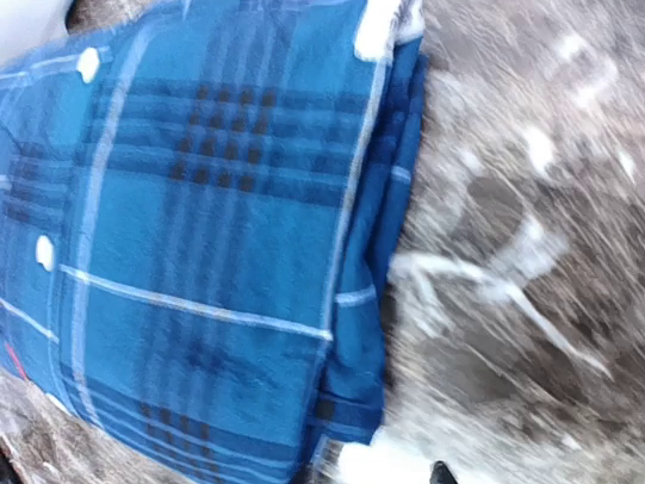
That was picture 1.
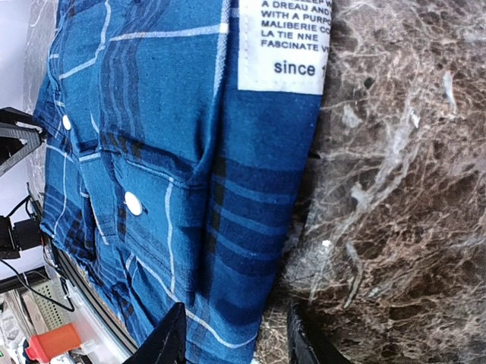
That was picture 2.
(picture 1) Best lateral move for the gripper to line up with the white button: left.
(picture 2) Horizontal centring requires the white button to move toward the right.
